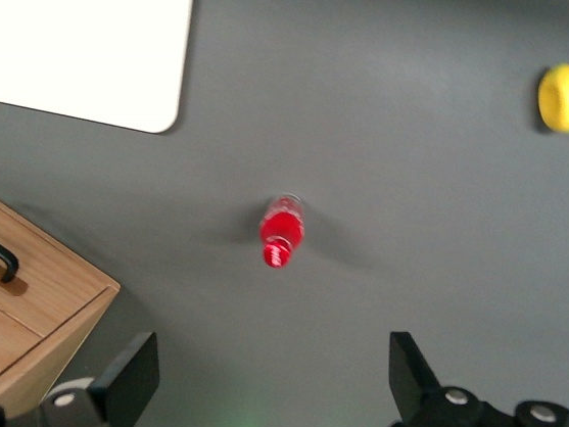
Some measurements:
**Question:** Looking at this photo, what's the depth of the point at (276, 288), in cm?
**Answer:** Around 62.0 centimeters.

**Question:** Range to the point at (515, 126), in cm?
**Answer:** Around 54.1 centimeters.

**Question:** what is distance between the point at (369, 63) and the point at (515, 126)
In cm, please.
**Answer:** Around 22.5 centimeters.

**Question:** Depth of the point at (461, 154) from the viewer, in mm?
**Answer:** Around 554 millimeters.

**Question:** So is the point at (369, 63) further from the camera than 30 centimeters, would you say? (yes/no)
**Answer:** Yes.

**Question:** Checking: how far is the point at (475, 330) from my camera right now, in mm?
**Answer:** Around 623 millimeters.

